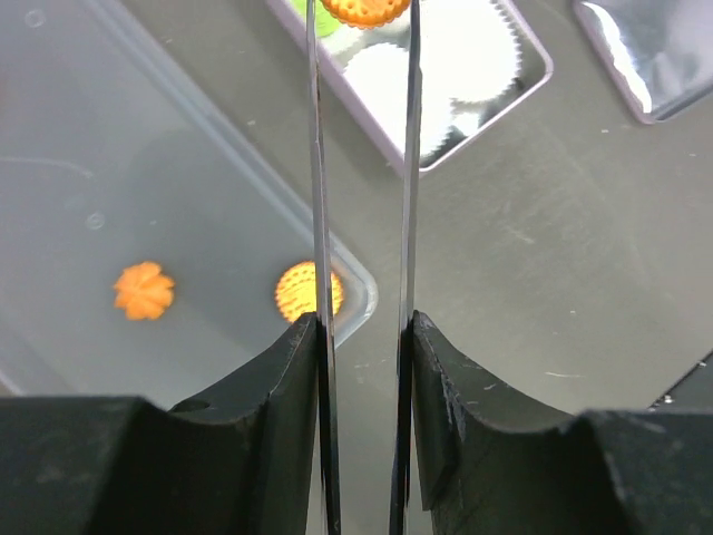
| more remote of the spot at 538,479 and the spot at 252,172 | The spot at 252,172 |
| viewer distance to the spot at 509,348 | 34 cm |
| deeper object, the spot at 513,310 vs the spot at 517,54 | The spot at 513,310 |
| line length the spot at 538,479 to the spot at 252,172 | 31 cm |
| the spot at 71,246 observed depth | 32 cm |
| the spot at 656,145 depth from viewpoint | 34 cm |
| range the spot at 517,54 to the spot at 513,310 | 18 cm |
